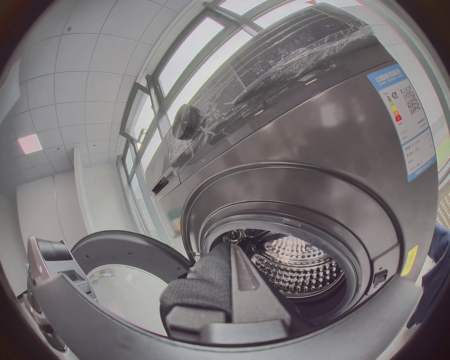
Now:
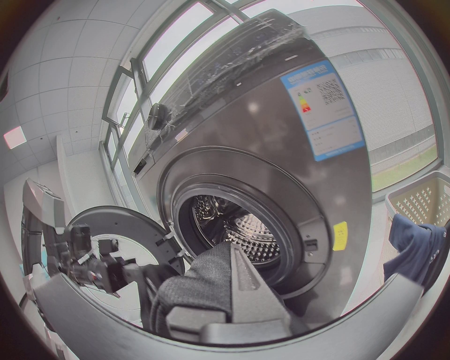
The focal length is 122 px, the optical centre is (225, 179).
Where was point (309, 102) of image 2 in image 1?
[398, 109]
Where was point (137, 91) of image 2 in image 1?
[154, 107]
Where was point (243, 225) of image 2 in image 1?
[276, 250]
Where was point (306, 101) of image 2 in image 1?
[396, 107]
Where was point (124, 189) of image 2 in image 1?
[140, 204]
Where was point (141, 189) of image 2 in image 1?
[160, 211]
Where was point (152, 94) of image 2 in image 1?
[169, 110]
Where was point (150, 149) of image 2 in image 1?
[175, 165]
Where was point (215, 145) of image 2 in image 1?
[284, 161]
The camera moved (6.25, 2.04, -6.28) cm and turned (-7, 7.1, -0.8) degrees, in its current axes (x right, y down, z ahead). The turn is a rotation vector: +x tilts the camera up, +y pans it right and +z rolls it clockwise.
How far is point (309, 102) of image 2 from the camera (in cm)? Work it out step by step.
In image 1: (398, 109)
Lens distortion: too large to triangulate
Estimated depth ≈ 10.6 cm
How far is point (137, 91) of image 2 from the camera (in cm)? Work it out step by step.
In image 1: (154, 107)
Lens distortion: too large to triangulate
Estimated depth ≈ 123.6 cm
